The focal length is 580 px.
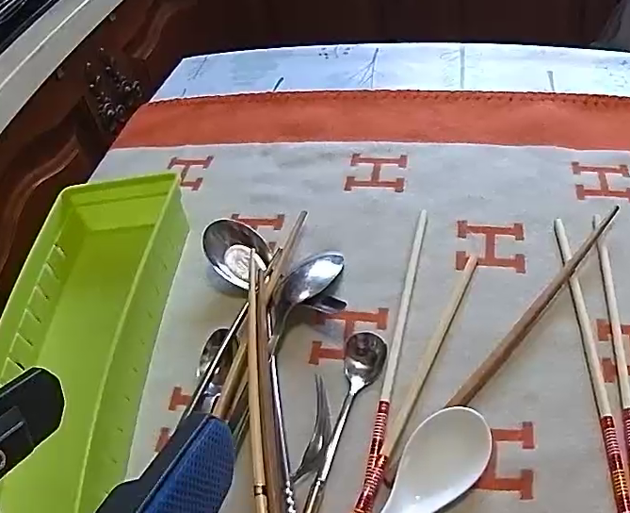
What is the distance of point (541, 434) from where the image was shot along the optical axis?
0.285 metres

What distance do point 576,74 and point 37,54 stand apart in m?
0.582

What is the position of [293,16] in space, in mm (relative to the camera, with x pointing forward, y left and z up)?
(1040, 60, 451)

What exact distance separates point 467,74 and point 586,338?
31.1cm

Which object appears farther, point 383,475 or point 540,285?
point 540,285

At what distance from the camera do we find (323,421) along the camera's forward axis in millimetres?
314

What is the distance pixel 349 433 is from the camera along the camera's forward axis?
315 mm

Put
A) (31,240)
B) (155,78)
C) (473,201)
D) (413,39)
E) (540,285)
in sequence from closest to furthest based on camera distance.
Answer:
(540,285)
(473,201)
(31,240)
(155,78)
(413,39)

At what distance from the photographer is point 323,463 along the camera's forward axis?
0.302 metres

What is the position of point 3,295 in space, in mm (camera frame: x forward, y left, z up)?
(580, 356, -40)

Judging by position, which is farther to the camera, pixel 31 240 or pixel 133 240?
pixel 31 240

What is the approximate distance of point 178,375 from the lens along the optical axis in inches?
14.54

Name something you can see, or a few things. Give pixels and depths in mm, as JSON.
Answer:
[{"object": "chopsticks", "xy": [408, 295], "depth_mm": 363}, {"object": "soup spoon", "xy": [418, 487], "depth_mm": 280}]

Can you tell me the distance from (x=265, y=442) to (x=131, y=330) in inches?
4.53

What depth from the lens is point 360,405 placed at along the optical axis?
325mm

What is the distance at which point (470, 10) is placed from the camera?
3.107 ft

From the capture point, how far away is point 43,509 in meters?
0.323

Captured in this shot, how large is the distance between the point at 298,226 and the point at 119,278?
0.495 feet
